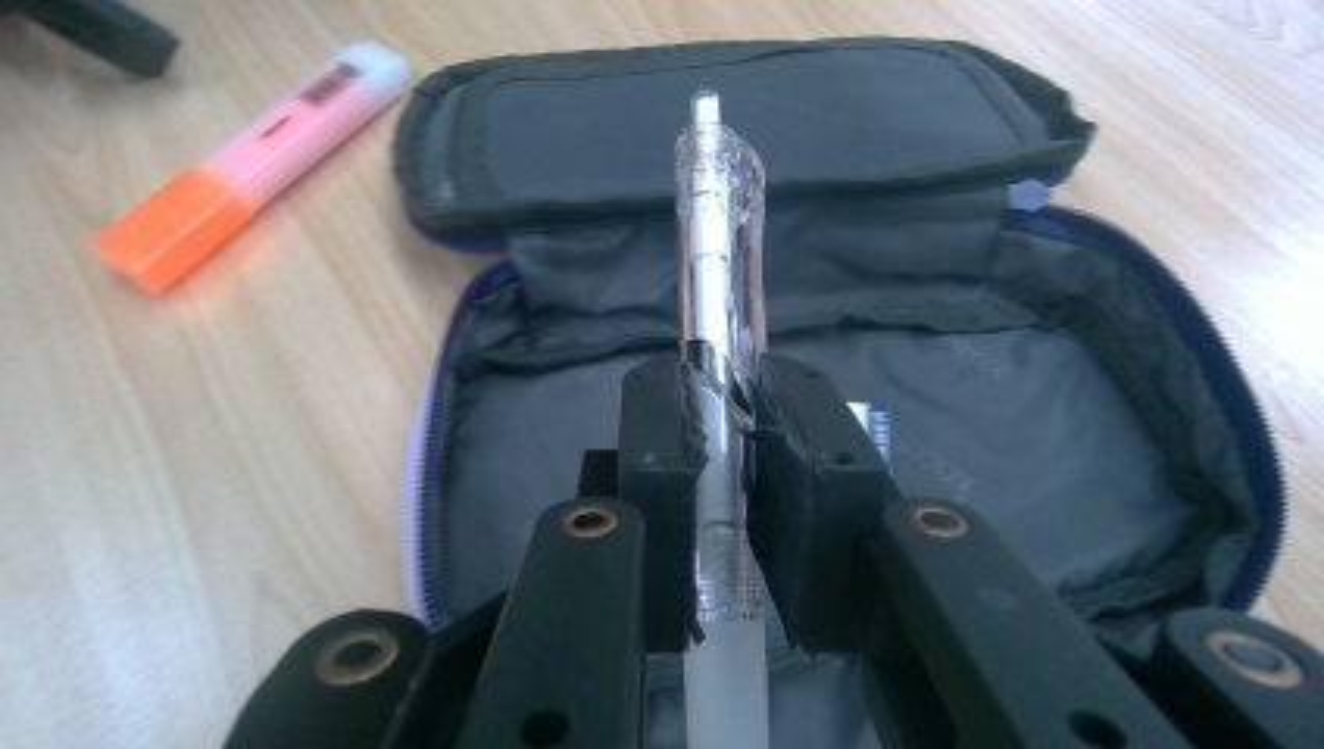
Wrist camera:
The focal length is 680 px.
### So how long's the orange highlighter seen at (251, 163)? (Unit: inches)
About 4.7 inches, I think.

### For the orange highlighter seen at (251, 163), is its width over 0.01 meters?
Yep

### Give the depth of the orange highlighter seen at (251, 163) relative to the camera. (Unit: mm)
Close to 221 millimeters.

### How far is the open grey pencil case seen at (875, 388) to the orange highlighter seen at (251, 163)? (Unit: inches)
My estimate is 8.4 inches.

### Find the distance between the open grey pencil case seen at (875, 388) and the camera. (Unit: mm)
Depth: 204 millimeters.

